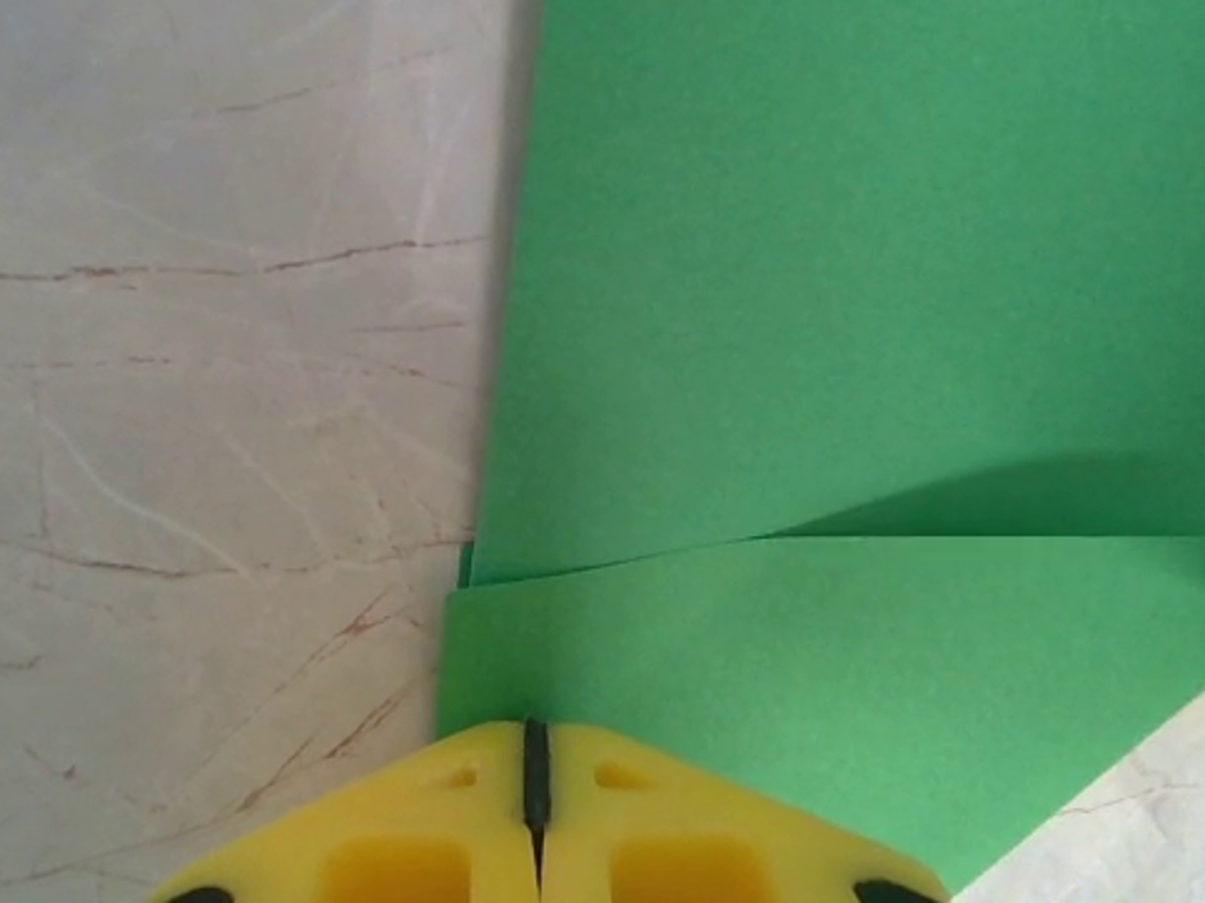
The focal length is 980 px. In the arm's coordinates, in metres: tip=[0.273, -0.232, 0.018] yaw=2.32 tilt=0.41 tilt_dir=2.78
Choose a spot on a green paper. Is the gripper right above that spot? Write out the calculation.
Green paper: pixel (879, 682)
Where the gripper would land: (533, 773)
Error right in the image ≈ 0.039 m
Error up in the image ≈ 0.002 m
Image right, in the arm's axes = (cos(yaw), sin(yaw)) = (cos(2.32), sin(2.32)) = (-0.681, 0.732)
Image up, in the arm's axes = (-sin(yaw), cos(yaw)) = (-0.732, -0.681)
Move = error right · image right + error up · image up = 0.039 · (-0.681, 0.732) + 0.002 · (-0.732, -0.681) = (-0.028, 0.027) m
Goal = tip + move = (0.273, -0.232) + (-0.028, 0.027) = (0.245, -0.205) m
Distance to move = √((-0.028)² + 0.027²) = 0.039 m
Lined up (within 0.02 m)? 0.039 ≥ 0.02, so no
